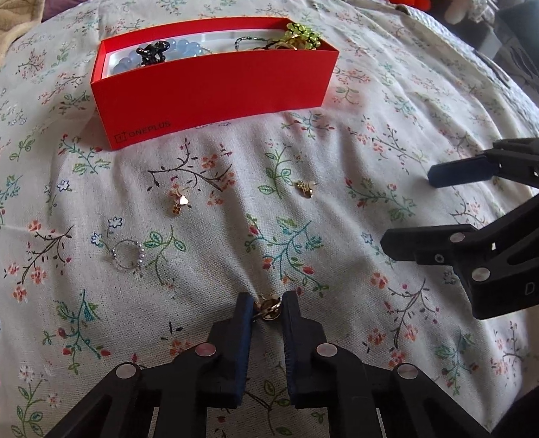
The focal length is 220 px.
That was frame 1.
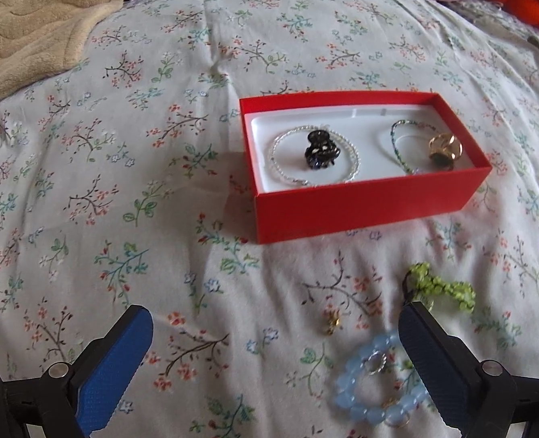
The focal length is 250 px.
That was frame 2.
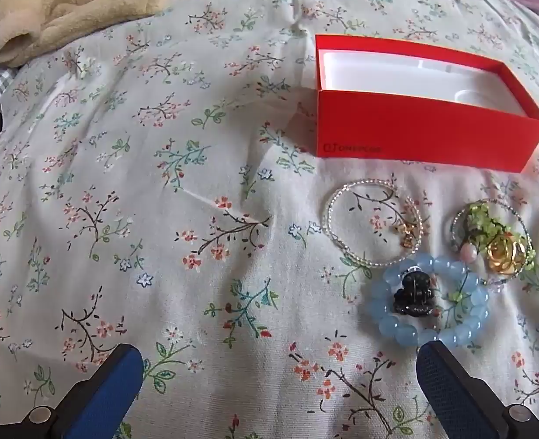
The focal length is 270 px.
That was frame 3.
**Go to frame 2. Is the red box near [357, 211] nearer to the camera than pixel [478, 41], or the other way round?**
the red box near [357, 211]

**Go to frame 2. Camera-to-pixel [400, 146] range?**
8.5 inches.

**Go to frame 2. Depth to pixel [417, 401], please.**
It's 5.8 inches away.

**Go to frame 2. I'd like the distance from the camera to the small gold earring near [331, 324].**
Depth: 7.1 inches.

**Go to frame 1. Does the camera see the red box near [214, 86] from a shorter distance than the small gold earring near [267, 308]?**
No.

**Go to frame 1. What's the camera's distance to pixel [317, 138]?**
Its depth is about 7.4 inches.

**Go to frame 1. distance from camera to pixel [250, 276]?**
I'd estimate 5.1 inches.

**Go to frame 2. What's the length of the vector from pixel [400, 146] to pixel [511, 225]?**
That's roughly 5.3 inches.

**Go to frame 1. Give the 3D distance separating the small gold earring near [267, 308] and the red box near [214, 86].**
~5.6 inches

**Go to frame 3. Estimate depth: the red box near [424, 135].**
Close to 7.9 inches.

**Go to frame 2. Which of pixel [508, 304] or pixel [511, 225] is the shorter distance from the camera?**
Pretty sure it's pixel [508, 304].

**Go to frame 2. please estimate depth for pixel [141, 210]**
Its depth is about 8.6 inches.

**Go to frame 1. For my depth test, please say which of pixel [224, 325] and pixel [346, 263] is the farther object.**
I'd go with pixel [346, 263].

